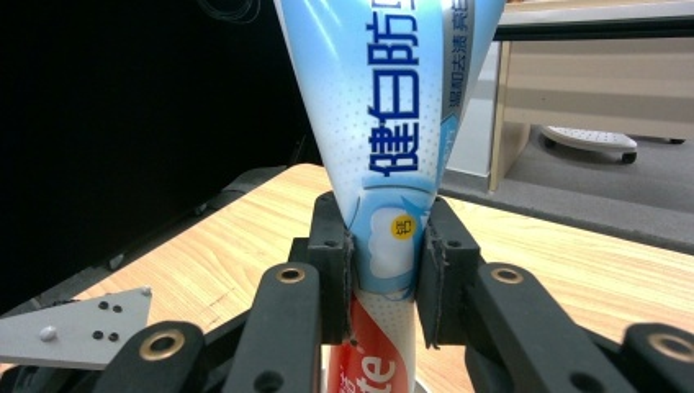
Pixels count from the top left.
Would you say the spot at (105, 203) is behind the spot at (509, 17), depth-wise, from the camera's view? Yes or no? yes
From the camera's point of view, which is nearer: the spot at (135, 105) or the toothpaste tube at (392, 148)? toothpaste tube at (392, 148)
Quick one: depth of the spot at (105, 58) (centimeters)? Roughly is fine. 114
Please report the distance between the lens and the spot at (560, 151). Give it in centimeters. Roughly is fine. 179
